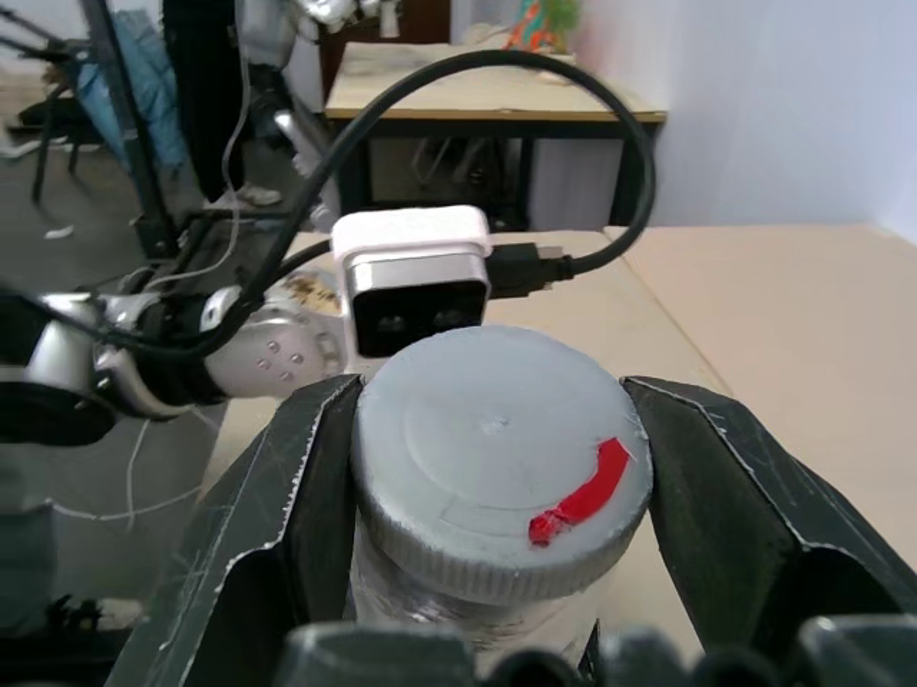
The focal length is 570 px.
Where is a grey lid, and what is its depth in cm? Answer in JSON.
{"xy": [495, 458], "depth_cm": 8.2}
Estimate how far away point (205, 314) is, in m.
0.27
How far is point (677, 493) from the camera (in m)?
0.08
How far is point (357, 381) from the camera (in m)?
0.10
